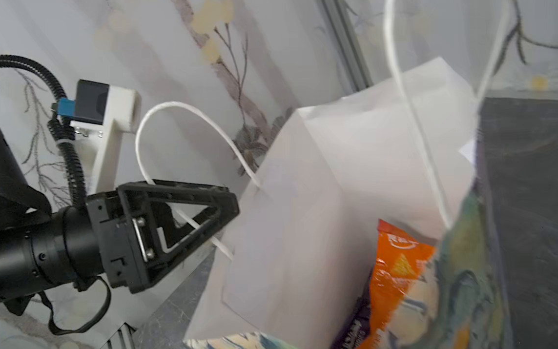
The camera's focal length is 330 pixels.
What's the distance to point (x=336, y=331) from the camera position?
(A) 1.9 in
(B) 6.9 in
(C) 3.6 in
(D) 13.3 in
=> D
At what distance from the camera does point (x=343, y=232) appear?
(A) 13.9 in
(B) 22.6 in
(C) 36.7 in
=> A
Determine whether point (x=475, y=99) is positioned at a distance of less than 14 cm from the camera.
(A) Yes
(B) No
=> B
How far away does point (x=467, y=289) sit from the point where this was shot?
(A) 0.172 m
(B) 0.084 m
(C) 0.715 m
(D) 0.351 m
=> A
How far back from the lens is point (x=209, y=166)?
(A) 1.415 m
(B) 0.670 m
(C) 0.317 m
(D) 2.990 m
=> B
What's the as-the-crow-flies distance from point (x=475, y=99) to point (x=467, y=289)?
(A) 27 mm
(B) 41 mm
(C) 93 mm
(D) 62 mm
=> C
